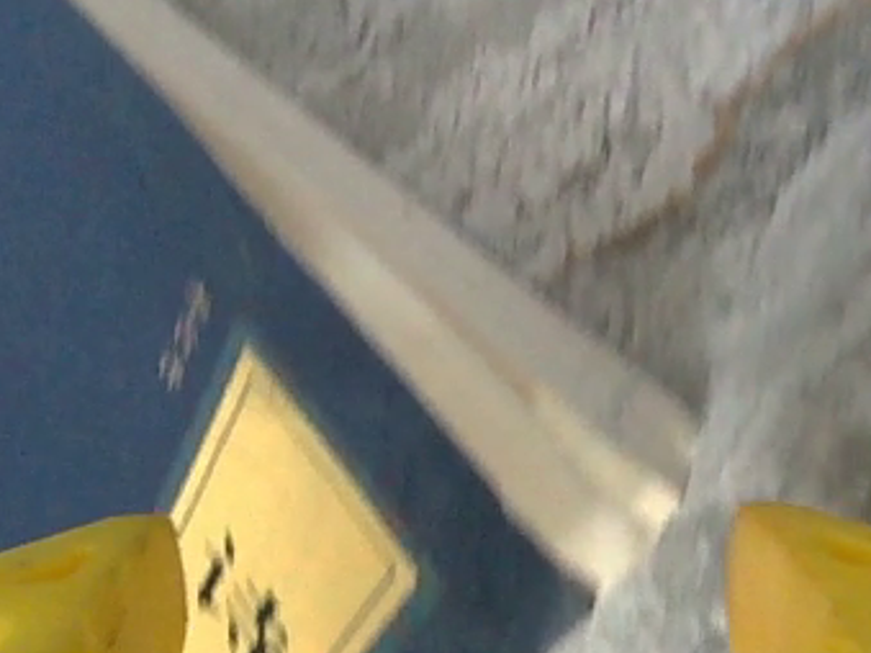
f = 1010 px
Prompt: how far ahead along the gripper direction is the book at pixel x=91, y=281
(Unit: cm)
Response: 4.0 centimetres.

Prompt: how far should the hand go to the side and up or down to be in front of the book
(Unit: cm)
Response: 4.6 centimetres to the left and 0.6 centimetres up.

